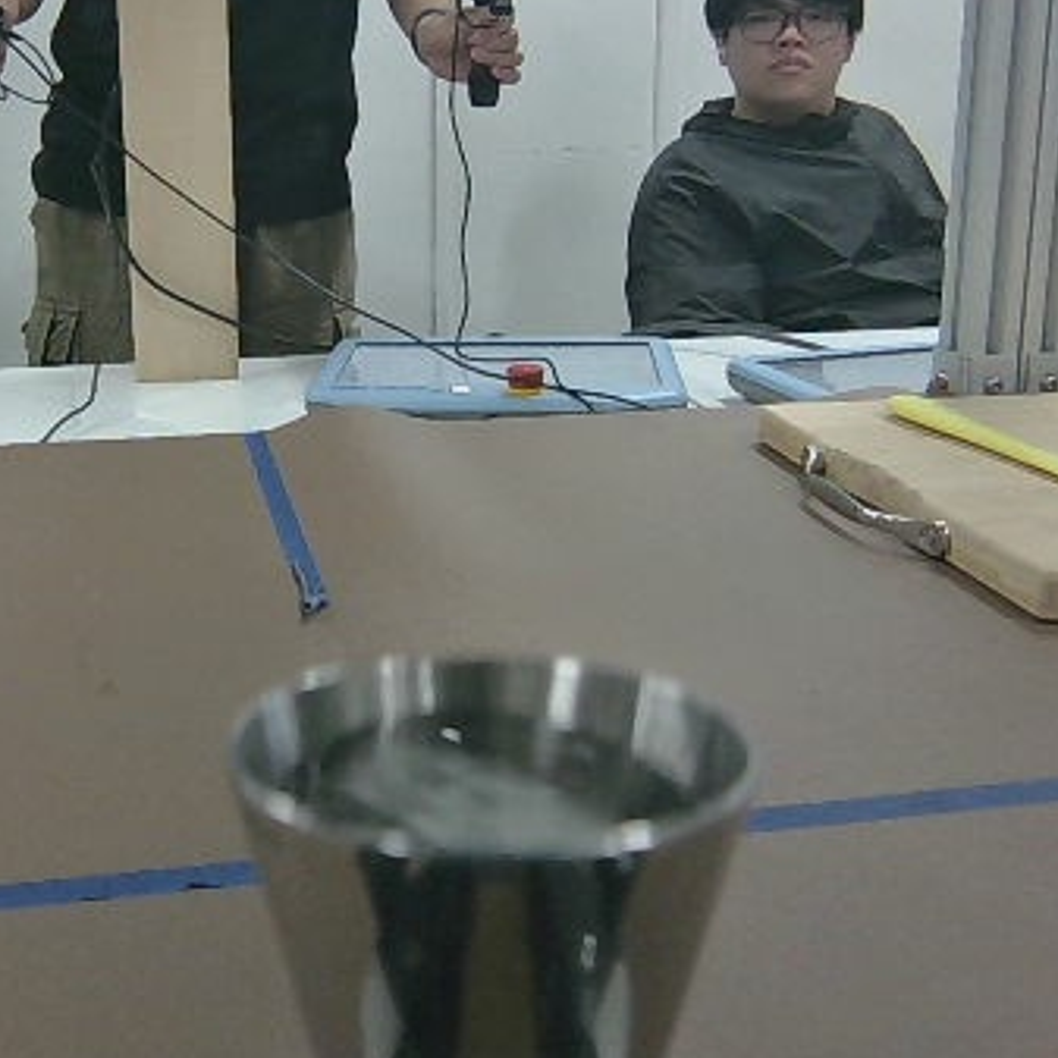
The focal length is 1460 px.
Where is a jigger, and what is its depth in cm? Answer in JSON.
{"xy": [513, 918], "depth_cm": 16.8}
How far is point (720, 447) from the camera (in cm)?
69.3
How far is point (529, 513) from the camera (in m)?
0.59
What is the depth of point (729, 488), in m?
0.62
